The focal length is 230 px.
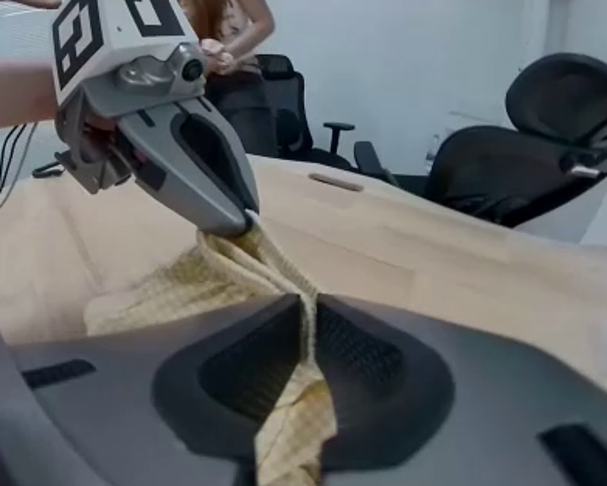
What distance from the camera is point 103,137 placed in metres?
0.122

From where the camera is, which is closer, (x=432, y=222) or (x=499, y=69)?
(x=432, y=222)

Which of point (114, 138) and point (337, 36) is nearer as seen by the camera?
point (114, 138)

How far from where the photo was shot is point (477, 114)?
3.849ft

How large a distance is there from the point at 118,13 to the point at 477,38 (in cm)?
184.3

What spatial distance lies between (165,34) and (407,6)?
1.830m

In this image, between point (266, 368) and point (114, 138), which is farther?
point (114, 138)

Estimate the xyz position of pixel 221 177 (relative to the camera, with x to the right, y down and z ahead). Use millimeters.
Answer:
(-64, -48, 169)

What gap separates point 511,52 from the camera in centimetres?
82.8

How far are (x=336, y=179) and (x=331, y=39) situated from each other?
1665 mm

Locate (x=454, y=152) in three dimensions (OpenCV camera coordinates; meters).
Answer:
(0.248, -0.135, 0.320)

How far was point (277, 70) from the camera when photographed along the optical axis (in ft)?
4.094

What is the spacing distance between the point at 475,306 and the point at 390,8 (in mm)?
1858

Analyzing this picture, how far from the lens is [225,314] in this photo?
9.0 cm

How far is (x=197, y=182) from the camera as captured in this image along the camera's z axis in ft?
0.425

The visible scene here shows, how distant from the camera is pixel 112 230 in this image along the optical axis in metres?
0.299

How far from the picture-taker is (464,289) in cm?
24.4
